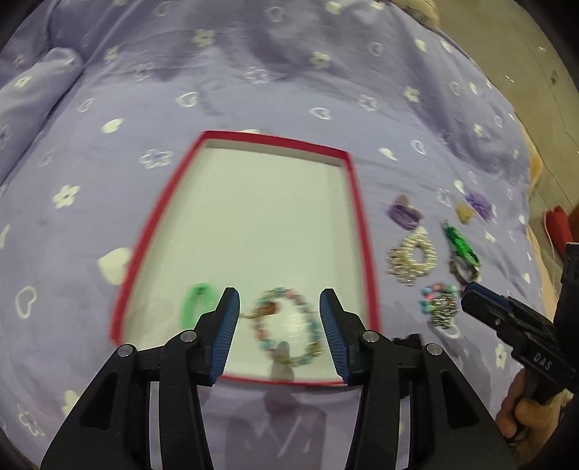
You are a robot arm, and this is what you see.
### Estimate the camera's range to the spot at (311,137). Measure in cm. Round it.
Roughly 33 cm

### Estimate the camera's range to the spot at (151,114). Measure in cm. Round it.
Roughly 29 cm

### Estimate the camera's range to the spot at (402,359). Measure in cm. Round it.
Roughly 6 cm

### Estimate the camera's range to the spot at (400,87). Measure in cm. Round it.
Roughly 39 cm

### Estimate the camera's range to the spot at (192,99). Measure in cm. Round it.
Roughly 32 cm

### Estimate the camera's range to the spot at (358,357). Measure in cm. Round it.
Roughly 7 cm

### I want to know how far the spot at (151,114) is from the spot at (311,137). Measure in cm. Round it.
Roughly 27 cm

